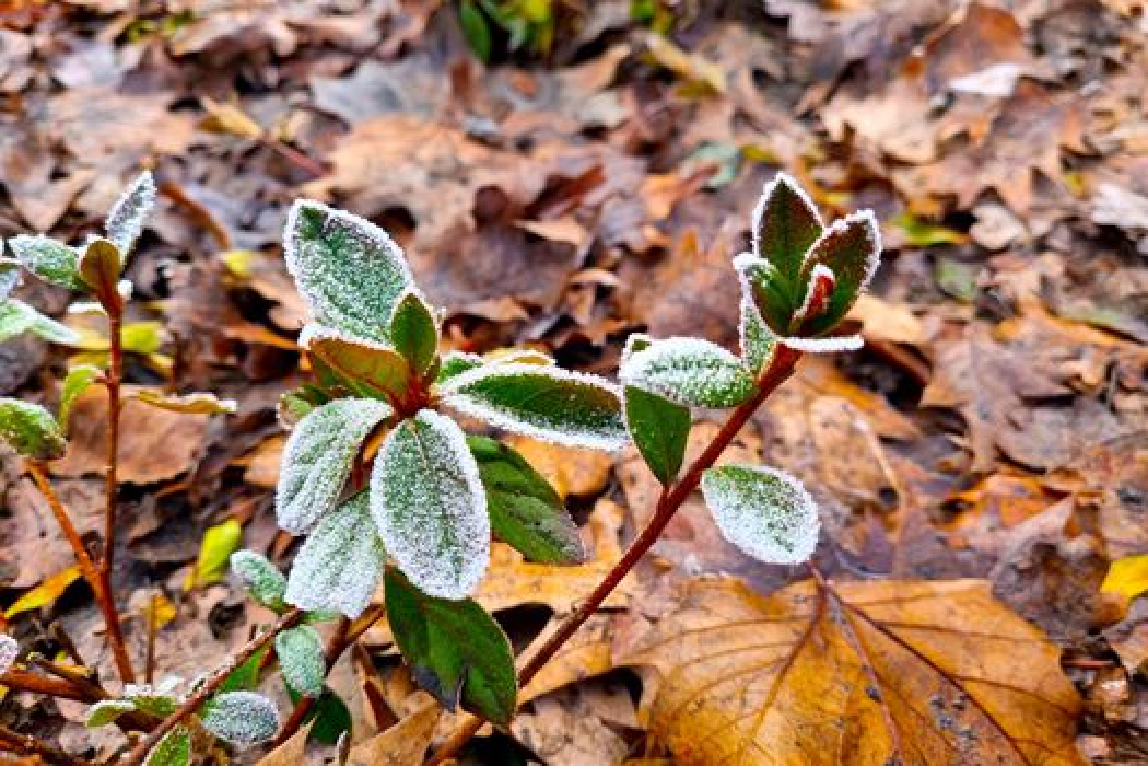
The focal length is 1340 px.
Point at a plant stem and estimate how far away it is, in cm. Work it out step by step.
Location: (86, 570)
Edge pixels: (31, 460), (132, 679)
Span in the image = √((132 - 31)² + (679 - 460)²) = 241 px
True span ≈ 4.7 cm
Distance = focal length × true span / span in the image = 1340 × 4.7 / 241 = 26.1 cm
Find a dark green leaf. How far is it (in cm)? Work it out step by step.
Location: (453, 651)
Edge pixels: (385, 576), (512, 714)
Span in the image = √((512 - 385)² + (714 - 576)²) = 188 px
True span ≈ 3.3 cm
Distance = focal length × true span / span in the image = 1340 × 3.3 / 188 = 23.5 cm
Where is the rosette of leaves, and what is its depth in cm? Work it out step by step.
Location: (416, 460)
Edge pixels: (346, 215), (495, 718)
Span in the image = √((495 - 346)² + (718 - 215)²) = 525 px
True span ≈ 8.7 cm
Distance = focal length × true span / span in the image = 1340 × 8.7 / 525 = 22.2 cm
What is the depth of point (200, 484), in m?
0.357
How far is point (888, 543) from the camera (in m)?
0.330
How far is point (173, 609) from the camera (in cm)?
32.5
